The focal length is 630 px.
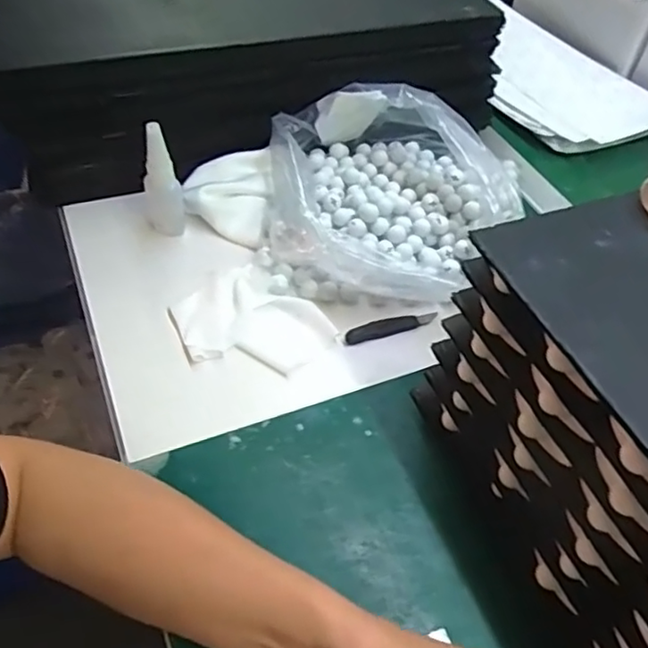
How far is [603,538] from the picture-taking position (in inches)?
12.90

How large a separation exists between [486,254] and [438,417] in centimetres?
15.0

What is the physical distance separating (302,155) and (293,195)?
0.082m

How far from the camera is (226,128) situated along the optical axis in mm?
618

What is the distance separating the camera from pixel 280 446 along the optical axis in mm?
447

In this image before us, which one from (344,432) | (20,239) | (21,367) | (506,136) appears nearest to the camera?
(344,432)

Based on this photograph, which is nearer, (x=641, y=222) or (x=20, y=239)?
(x=641, y=222)

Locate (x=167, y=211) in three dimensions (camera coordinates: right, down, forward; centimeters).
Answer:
(-13.6, -9.7, 54.1)

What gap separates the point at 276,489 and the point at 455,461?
0.127m

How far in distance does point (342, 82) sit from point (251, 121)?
0.316 feet

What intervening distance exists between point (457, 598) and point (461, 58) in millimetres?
511

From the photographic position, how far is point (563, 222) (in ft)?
1.212

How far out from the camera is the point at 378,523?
41.0 centimetres

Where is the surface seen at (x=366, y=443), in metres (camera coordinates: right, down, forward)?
(0.030, 0.085, 0.452)

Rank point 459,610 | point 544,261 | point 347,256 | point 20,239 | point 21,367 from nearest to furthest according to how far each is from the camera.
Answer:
point 544,261
point 459,610
point 347,256
point 20,239
point 21,367

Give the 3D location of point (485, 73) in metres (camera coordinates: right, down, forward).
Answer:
(0.171, -0.265, 0.665)

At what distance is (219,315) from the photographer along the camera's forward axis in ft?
1.632

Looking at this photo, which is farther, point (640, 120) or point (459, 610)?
point (640, 120)

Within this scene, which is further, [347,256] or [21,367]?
[21,367]

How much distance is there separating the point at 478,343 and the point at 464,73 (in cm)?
38.0

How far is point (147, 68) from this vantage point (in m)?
0.518

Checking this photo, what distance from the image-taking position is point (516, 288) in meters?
0.332

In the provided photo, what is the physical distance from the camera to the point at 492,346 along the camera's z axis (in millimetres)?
379
